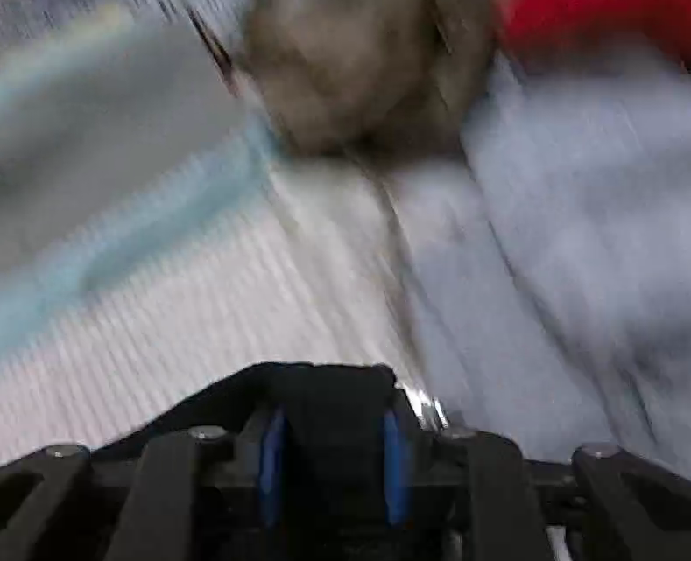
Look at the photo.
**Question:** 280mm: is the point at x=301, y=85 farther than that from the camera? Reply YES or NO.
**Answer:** YES.

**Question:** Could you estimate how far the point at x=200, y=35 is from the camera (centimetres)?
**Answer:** 57.0cm.

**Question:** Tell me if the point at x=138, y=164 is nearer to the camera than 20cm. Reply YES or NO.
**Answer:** NO.

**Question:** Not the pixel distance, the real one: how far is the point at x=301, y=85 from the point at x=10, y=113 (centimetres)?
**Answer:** 32.2cm.

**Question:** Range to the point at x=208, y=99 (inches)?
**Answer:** 20.3in.

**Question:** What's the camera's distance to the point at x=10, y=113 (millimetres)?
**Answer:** 518mm.

